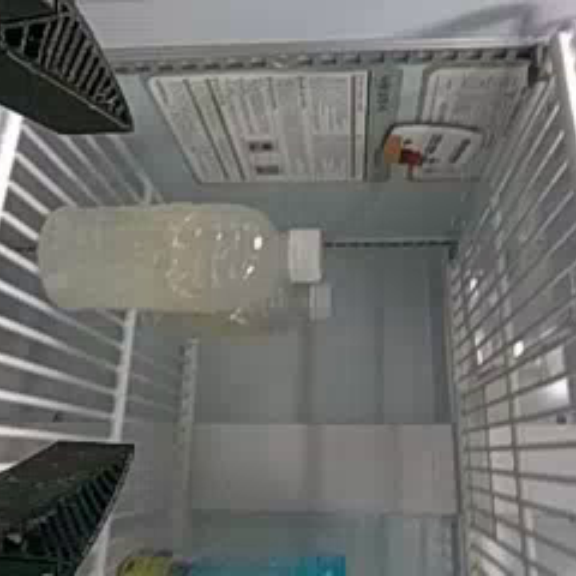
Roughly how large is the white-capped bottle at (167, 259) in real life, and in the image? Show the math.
Real size ~ 15.4 cm
Edges: (39, 259), (320, 259)
Size in the image = 320 - 39 = 281 px
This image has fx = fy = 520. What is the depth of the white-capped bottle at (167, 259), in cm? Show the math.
Distance from the camera = focal length * real size / size in the image = 520 * 15.4 / 281 = 28.5 cm
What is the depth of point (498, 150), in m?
0.382
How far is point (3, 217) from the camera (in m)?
0.249
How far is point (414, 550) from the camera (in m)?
0.498
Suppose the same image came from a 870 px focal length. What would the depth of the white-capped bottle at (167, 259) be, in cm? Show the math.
Distance from the camera = focal length * real size / size in the image = 870 * 15.4 / 281 = 47.7 cm
